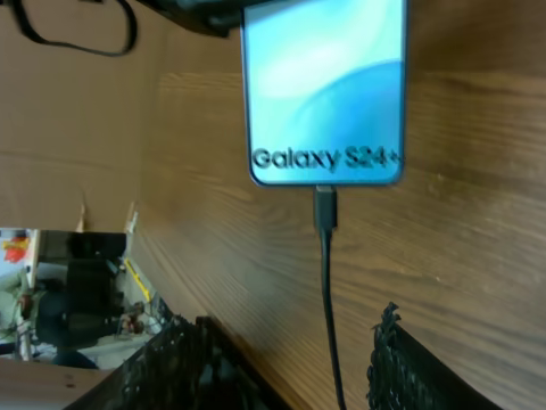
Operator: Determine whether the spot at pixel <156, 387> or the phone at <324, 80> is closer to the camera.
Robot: the spot at pixel <156, 387>
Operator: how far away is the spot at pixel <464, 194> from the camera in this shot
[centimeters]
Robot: 27.2 cm
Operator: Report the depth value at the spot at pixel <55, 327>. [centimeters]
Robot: 322.4 cm
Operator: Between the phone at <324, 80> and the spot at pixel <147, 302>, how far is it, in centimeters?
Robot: 323.8 cm
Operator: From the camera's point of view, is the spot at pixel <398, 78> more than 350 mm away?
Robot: nope
